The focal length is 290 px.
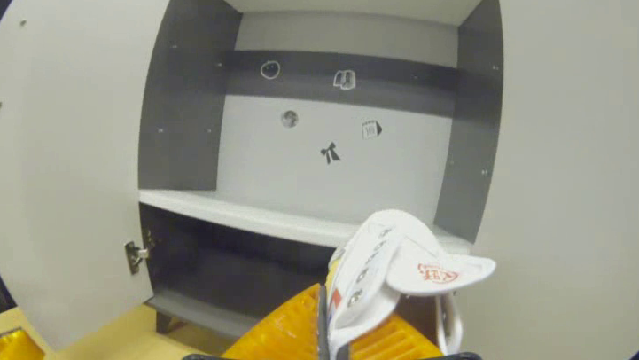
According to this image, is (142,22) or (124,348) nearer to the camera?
(142,22)

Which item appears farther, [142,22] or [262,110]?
[262,110]

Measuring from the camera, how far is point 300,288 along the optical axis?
1.801ft

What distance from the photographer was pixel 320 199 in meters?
0.573

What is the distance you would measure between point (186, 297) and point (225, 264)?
0.149 meters

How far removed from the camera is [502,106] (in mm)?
285

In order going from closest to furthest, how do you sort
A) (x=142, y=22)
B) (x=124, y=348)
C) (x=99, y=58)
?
(x=99, y=58) → (x=142, y=22) → (x=124, y=348)

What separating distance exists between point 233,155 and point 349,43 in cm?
36.2

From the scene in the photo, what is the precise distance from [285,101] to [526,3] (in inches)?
18.53

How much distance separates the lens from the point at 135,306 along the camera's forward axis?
376 mm

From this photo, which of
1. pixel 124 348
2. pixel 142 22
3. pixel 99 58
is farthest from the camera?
pixel 124 348

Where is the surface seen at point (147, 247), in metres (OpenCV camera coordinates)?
(-0.296, 0.133, 0.415)

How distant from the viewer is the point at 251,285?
53.7 cm

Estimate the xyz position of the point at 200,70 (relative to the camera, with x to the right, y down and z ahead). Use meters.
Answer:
(-0.229, -0.236, 0.476)

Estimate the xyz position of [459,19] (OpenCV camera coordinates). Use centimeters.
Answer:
(27.3, -35.8, 42.7)

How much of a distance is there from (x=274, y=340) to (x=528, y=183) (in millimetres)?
250

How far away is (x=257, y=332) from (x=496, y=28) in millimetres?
448

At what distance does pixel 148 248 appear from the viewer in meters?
0.417

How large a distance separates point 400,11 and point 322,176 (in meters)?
0.417

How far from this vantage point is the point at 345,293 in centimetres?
12.4

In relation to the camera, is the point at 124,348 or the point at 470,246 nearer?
the point at 470,246

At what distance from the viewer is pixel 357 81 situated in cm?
52.2

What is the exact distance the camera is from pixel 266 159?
22.92 inches
